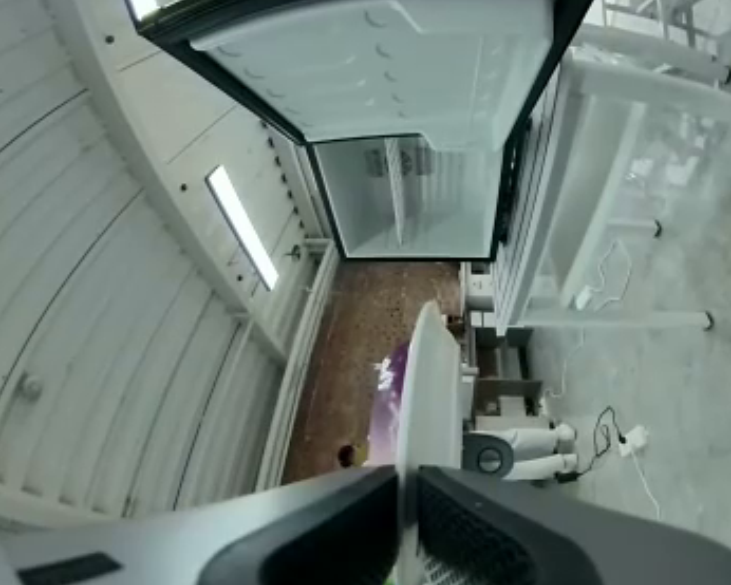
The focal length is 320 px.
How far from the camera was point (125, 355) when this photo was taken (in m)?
1.87

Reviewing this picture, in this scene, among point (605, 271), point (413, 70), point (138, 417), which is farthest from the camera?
point (138, 417)

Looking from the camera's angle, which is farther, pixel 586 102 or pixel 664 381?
pixel 664 381

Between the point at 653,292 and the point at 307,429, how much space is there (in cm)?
334.6

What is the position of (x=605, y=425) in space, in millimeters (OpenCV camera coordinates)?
(1349, 752, 1411)

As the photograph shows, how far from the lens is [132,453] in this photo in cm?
179.3

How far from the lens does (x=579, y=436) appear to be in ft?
5.62

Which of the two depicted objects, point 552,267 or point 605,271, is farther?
point 605,271

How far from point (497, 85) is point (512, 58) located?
2.86 inches

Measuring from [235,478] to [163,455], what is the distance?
0.98m

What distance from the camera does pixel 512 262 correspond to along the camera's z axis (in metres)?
0.77

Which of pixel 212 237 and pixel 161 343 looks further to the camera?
pixel 212 237

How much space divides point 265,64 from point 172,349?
2.44 metres

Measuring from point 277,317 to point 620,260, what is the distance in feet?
11.26

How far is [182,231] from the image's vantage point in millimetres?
2276

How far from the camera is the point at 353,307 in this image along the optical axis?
422.7 cm

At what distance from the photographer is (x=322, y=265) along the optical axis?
4378 mm

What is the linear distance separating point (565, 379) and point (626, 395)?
83.3 cm

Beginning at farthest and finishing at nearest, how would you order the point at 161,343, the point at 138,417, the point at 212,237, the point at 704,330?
the point at 212,237
the point at 161,343
the point at 138,417
the point at 704,330

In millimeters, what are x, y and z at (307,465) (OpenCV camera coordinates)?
(-655, 1810, 3110)

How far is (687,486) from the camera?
702 millimetres

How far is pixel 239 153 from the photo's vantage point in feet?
10.05

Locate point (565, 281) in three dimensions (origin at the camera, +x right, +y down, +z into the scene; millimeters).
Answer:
(611, -41, 867)
